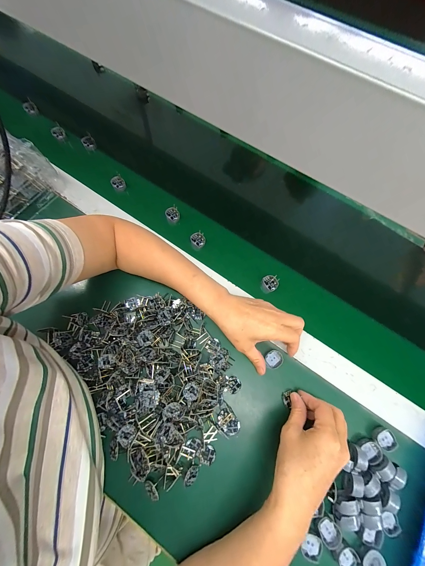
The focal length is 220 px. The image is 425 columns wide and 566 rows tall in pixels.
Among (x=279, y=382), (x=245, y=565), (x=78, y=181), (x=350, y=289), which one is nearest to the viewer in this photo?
(x=245, y=565)

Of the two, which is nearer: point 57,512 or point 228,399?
point 57,512

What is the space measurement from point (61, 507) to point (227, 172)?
3.415 feet

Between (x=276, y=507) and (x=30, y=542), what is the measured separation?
0.238 metres

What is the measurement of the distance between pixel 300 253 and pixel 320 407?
700mm

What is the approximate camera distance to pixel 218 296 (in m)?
0.313

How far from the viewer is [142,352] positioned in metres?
0.321

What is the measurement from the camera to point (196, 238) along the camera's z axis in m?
0.412

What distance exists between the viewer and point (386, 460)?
292 millimetres

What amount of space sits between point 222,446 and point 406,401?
0.955 feet

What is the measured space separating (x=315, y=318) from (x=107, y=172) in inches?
20.19

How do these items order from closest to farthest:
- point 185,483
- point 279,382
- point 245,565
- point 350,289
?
point 245,565
point 185,483
point 279,382
point 350,289

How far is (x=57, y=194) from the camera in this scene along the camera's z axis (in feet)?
1.408

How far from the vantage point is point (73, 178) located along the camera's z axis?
0.444 meters

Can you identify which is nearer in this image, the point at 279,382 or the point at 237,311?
the point at 237,311

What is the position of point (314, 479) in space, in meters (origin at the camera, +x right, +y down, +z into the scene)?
(0.110, 0.212, 0.232)

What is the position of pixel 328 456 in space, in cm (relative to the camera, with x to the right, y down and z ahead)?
(12.8, 19.1, 23.7)

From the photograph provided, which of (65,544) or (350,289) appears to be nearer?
(65,544)

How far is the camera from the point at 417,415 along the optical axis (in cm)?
32.6

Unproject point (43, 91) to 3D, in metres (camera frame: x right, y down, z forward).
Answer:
(-0.703, -0.799, 0.897)

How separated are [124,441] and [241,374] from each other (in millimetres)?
183

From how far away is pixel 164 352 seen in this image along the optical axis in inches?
12.91

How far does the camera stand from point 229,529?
0.263 metres
